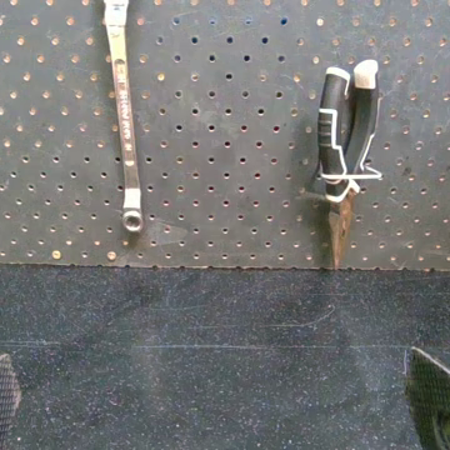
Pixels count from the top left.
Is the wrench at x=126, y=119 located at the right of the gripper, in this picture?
no
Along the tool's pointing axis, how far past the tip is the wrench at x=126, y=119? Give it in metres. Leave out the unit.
0.247
